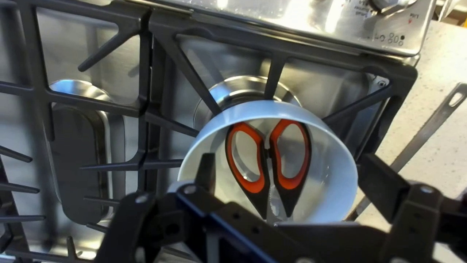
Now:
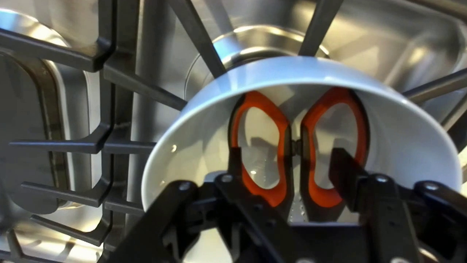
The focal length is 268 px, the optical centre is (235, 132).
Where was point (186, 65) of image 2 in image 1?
[193, 104]
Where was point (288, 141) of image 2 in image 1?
[262, 150]
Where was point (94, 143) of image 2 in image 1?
[137, 163]
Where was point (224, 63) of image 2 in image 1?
[219, 102]
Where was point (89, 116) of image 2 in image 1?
[125, 145]
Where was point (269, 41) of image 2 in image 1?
[249, 86]
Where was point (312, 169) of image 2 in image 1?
[279, 166]
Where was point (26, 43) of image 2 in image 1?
[98, 104]
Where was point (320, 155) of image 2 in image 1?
[286, 158]
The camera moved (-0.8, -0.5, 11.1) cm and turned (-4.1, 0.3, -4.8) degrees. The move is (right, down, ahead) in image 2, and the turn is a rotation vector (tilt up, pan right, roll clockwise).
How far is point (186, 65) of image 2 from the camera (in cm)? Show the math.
Same point in image 1: (193, 104)
Lens distortion: small
With the camera's turn undone = (193, 104) rotated by (4.1, -0.3, 4.8) degrees = (194, 81)
Disparity in y = 81 - 65 = 16 px
Pixels from centre = 81 - 132 = -51 px
Depth = (focal length × move down - pixels from centre × move ahead) / disparity = (268 × (-0.5) - (-51) × 11.1) / 16 = (-134 - (-566.1)) / 16 = 432.1 / 16 = 27.0 cm
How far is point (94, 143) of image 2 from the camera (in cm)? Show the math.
Same point in image 1: (137, 163)
Lens distortion: small
With the camera's turn undone = (137, 163) rotated by (4.1, -0.3, 4.8) degrees = (134, 135)
Disparity in x = 134 - 94 = 40 px
Pixels from centre = 134 - 235 = -101 px
Depth = (focal length × move right - pixels from centre × move ahead) / disparity = (268 × (-0.8) - (-101) × 11.1) / 40 = (-214.4 - (-1121.1)) / 40 = 906.7 / 40 = 22.7 cm
